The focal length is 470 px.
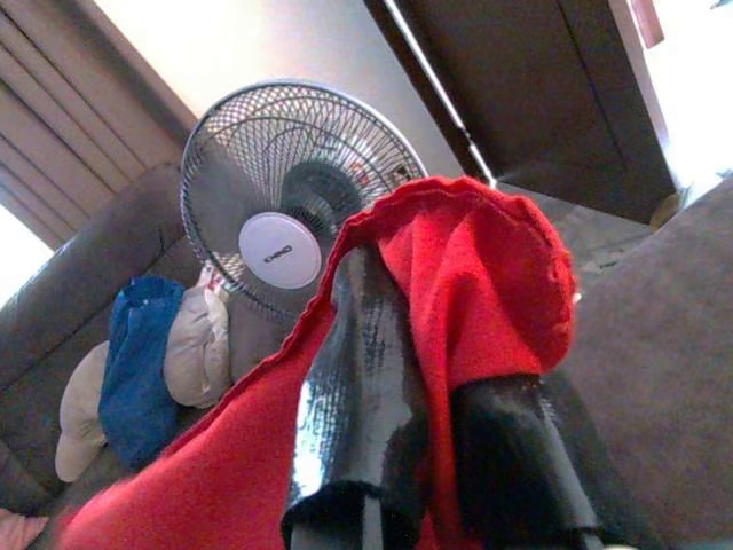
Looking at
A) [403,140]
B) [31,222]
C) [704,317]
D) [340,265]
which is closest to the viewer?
[340,265]

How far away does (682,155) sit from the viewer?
105.5 cm

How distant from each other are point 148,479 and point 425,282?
0.097 meters

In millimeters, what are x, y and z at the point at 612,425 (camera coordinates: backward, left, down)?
(-355, -194, 123)

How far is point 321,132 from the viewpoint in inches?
20.73

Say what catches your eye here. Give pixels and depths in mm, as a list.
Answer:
- red cloth (481, 262): 65 mm

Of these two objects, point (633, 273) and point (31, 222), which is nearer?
point (633, 273)

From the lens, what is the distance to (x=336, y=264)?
92mm

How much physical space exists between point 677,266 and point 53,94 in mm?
1645

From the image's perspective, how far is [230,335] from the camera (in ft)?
3.378

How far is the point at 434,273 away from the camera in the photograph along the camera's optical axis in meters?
0.066

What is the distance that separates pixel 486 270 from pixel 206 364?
1.025 meters

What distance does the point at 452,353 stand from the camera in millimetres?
61

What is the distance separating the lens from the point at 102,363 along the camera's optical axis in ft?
3.893

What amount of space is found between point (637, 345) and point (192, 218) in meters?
0.542

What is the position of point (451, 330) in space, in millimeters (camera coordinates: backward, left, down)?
(-62, -12, 8)

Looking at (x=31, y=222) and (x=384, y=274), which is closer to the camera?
(x=384, y=274)

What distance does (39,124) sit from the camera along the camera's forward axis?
1398mm
